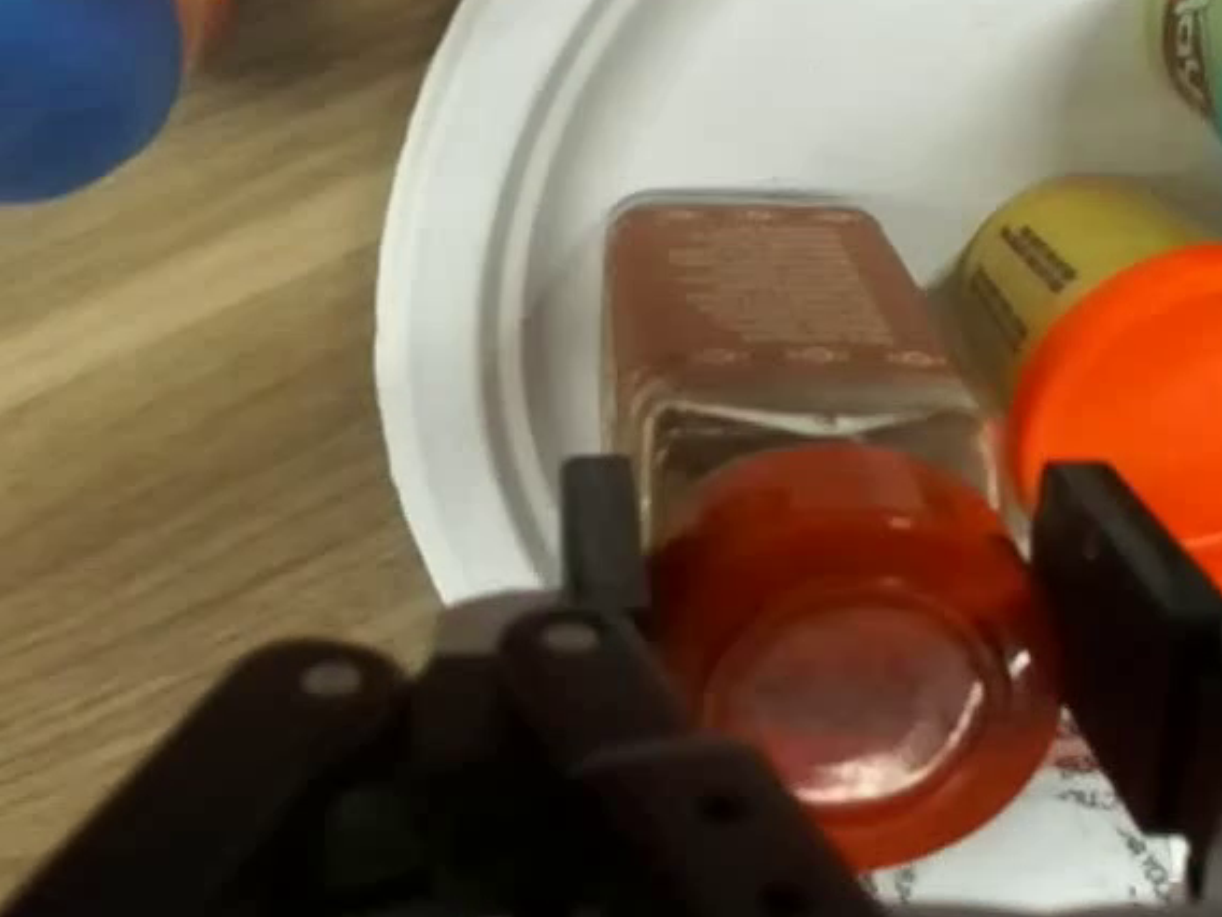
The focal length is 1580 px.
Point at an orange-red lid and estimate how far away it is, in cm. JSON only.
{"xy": [850, 629], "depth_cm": 15.1}
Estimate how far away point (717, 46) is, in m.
0.237
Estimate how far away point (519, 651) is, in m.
0.124
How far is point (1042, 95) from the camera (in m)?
0.243
